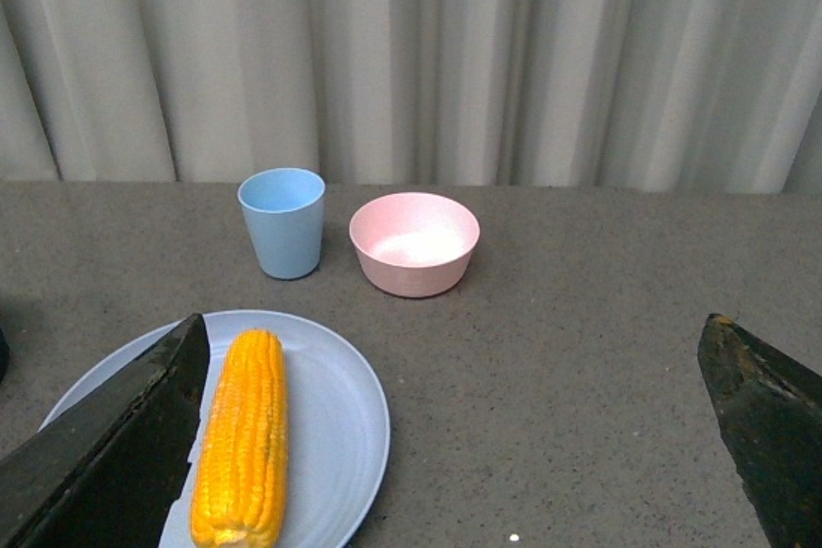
Distance from the claw tips to the plate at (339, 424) is estimated at 336 millimeters.
Counting only the direction the gripper points, the corn is ahead of the jaw tips by 125 millimeters.
To center on the corn, the arm must translate left.
